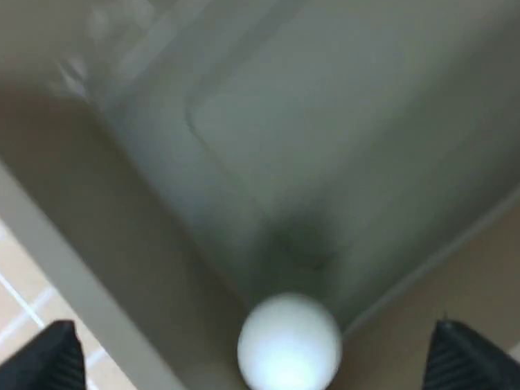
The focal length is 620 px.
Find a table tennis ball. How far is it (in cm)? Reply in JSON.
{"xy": [291, 339], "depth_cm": 23.5}
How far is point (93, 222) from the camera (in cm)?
23.8
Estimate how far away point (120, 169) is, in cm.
28.9
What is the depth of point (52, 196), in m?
0.23
